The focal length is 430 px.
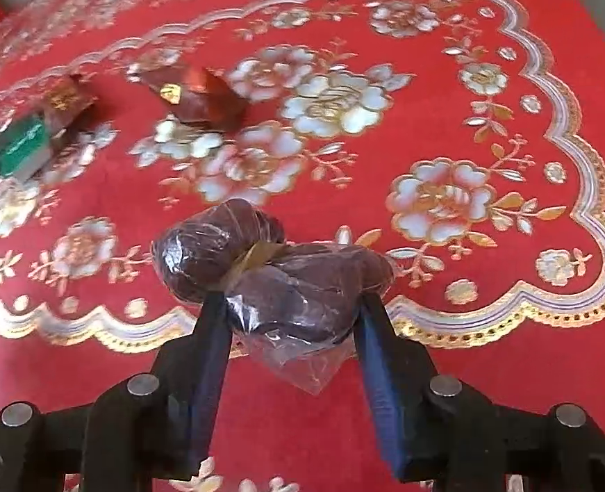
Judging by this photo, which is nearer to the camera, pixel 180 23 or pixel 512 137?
pixel 512 137

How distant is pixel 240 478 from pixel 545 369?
127mm

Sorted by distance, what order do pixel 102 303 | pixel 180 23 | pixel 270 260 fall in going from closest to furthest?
pixel 270 260, pixel 102 303, pixel 180 23

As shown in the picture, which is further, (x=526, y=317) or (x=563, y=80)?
(x=563, y=80)

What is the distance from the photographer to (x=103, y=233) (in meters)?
0.237

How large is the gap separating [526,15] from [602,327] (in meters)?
0.206

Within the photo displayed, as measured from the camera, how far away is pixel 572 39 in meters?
0.207

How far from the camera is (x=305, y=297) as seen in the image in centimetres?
10.9

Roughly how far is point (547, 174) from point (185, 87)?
195mm

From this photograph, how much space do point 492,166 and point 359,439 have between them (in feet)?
0.444

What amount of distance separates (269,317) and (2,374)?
0.213 m

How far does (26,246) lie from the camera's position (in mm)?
253

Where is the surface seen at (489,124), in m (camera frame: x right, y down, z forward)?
(0.096, -0.061, 0.198)

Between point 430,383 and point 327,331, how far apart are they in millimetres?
33

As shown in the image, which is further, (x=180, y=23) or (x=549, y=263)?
(x=180, y=23)

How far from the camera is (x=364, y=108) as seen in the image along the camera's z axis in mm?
226

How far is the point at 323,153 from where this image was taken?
219mm

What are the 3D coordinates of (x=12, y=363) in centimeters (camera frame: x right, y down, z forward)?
(-17.5, 7.7, 21.1)

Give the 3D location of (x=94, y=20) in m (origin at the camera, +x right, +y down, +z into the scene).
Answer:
(-0.240, -0.254, 0.400)

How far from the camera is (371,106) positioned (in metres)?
0.223

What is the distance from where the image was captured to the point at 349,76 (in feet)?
0.790

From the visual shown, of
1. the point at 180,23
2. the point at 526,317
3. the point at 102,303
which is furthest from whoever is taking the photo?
the point at 180,23

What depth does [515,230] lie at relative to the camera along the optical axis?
6.73 inches
